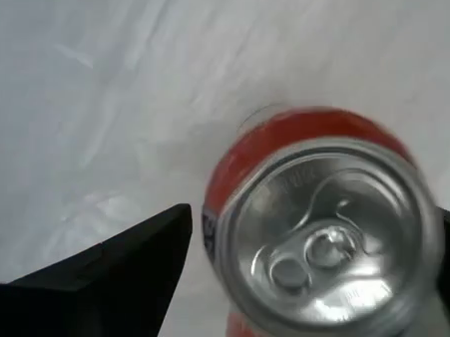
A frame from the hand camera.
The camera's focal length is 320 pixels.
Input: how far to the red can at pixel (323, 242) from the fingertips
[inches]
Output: 1.7
